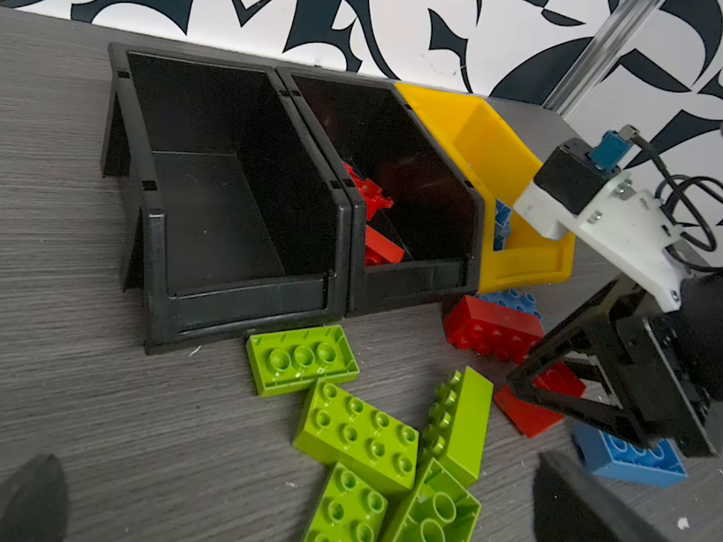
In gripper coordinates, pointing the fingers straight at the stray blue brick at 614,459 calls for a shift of 0.211 m right and 0.187 m down.
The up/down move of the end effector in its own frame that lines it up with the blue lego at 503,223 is 0.093 m down.
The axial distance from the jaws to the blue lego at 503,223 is 0.274 m.
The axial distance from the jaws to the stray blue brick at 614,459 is 0.147 m.
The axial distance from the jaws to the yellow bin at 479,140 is 0.395 m.
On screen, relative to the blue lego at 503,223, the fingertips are lower.
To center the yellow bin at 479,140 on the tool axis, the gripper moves 0.194 m right and 0.069 m down.
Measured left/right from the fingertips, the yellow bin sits 0.194 m right.
